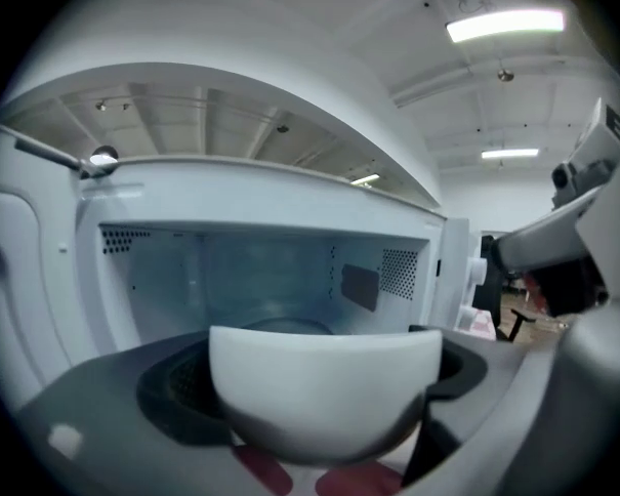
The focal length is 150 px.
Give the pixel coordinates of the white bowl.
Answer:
(324,391)

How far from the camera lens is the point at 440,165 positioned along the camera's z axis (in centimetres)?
321.7

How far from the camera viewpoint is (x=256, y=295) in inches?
13.38

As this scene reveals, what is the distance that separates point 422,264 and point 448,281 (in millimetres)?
50

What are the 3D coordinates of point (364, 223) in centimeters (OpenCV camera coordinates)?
(4.0, -1.8, 11.0)

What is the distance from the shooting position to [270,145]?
3.534 m

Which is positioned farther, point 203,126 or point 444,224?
point 203,126

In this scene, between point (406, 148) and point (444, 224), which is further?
point (406, 148)

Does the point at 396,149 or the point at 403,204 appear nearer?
the point at 403,204

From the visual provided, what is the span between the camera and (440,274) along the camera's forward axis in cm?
16.4

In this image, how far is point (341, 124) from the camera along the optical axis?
1.268 meters

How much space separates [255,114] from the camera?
7.671ft

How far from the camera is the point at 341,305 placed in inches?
12.75

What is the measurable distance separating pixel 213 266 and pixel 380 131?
7.520 feet

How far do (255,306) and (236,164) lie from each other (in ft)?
1.083

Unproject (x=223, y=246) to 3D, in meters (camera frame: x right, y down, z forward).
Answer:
(-0.180, -0.004, 0.303)

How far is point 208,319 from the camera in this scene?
0.263 metres

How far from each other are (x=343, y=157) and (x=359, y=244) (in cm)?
432.5
